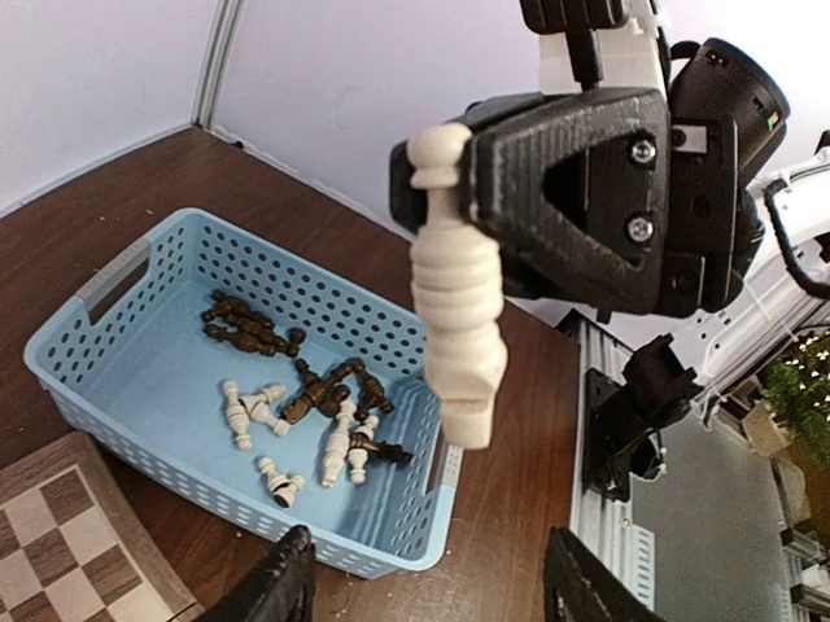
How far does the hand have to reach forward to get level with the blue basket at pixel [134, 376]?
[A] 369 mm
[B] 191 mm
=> [B] 191 mm
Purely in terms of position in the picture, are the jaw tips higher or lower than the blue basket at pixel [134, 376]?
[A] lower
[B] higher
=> [A] lower
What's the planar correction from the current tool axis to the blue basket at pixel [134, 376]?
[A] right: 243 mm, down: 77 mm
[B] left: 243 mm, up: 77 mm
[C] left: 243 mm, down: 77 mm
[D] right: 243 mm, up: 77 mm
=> [C] left: 243 mm, down: 77 mm
